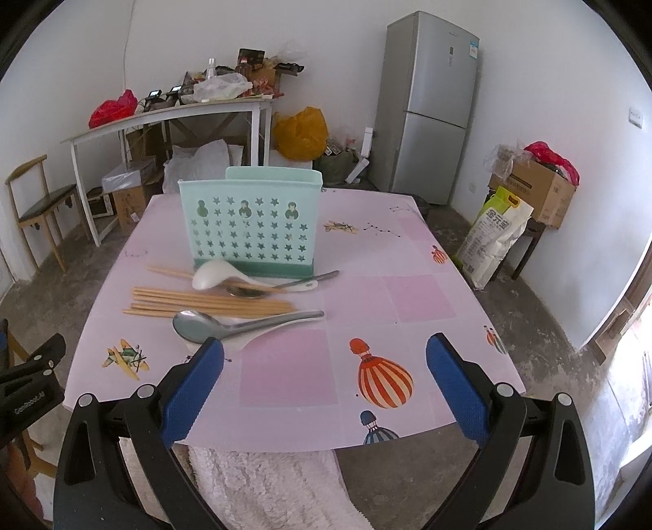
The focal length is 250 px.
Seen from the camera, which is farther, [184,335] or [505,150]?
[505,150]

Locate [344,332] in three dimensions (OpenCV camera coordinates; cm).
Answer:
(2.6, 7.2, 29.1)

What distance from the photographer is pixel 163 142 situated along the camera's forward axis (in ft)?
5.323

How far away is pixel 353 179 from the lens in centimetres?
208.4

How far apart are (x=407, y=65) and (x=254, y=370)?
2.031m

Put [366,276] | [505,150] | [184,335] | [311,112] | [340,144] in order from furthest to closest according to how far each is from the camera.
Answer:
[340,144] > [311,112] > [505,150] > [366,276] > [184,335]

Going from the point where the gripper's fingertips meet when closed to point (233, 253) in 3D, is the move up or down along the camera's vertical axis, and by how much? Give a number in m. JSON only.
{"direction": "up", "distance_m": 0.060}

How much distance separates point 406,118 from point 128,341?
6.233ft

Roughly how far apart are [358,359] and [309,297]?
0.109 meters

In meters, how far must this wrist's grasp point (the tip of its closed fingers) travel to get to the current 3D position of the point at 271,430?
0.131

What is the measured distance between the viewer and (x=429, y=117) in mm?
1471

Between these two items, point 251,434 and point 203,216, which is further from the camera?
point 203,216

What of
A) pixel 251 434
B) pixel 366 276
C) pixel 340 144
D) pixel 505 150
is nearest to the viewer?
pixel 251 434

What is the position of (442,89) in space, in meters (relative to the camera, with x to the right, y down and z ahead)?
(0.883, -1.335, 1.325)

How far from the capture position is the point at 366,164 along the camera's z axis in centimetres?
203.1

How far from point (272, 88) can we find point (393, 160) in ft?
3.513

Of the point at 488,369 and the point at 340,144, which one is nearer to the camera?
the point at 488,369

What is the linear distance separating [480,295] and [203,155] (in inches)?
70.67

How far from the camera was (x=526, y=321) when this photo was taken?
0.997 metres

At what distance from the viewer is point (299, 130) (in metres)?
1.570

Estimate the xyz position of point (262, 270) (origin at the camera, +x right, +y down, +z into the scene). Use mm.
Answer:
(-83, -1, 346)

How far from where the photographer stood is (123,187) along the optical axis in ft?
3.363

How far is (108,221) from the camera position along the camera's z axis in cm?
129.7

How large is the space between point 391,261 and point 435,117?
1.703 m

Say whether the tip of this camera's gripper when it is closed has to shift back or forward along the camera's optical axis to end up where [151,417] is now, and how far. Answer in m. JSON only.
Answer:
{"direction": "back", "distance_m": 0.079}

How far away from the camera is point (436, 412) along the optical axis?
0.693 feet

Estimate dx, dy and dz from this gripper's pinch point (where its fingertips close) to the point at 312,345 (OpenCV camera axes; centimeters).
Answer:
(-1.1, 4.6, 14.3)
